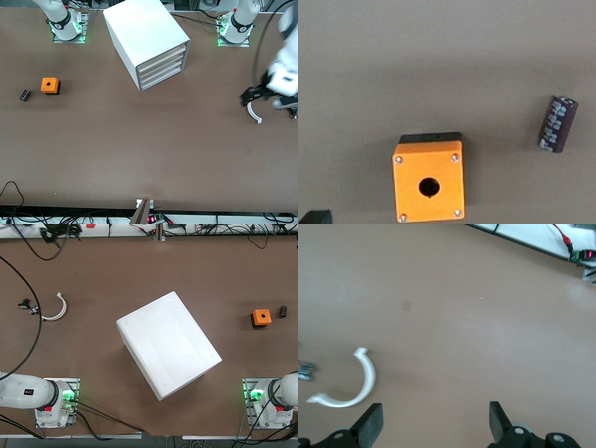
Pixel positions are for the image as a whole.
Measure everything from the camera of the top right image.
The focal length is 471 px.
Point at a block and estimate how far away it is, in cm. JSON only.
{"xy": [556, 126], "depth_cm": 53.5}
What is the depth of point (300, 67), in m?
0.522
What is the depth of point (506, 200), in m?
0.570
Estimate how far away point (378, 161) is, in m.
0.548
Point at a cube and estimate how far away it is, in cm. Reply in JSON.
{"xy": [429, 184], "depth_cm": 51.1}
